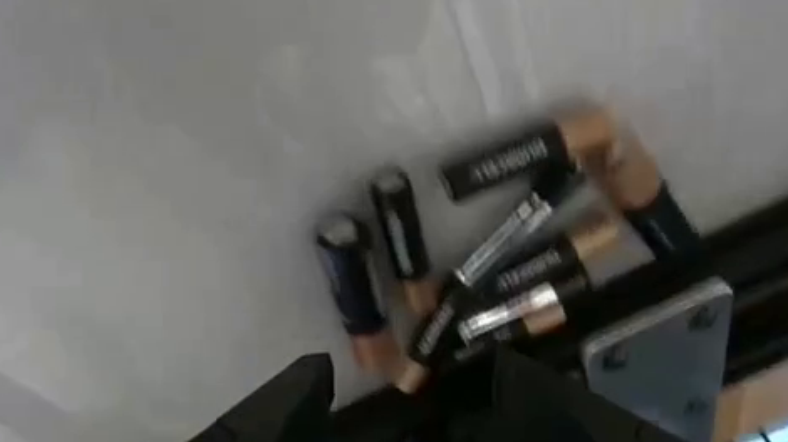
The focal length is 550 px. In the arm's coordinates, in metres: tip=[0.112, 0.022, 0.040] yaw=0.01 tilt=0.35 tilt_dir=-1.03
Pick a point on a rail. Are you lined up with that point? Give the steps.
Rail: at (780, 246)
Spot straight below the gripper: (373, 266)
Error right in the picture ~ 0.140 m
Error up in the picture ~ -0.016 m (as if seen from straight overhead; perspective puts the point's pixel above the landing spot)
Picture right, in the arm's axes = (cos(yaw), sin(yaw)) = (cos(0.01), sin(0.01)) = (1.000, 0.010)
Picture up, in the arm's axes = (-sin(yaw), cos(yaw)) = (-0.010, 1.000)
Move = error right * picture right + error up * picture up = 0.140 * (1.000, 0.010) + (-0.016) * (-0.010, 1.000) = (0.140, -0.015) m
Goal = tip + move = (0.112, 0.022) + (0.140, -0.015) = (0.252, 0.007) m
Distance to move = sqrt(0.140**2 + (-0.015)**2) = 0.141 m
Lined up (within 0.02 m)? 0.141 >= 0.02, so no
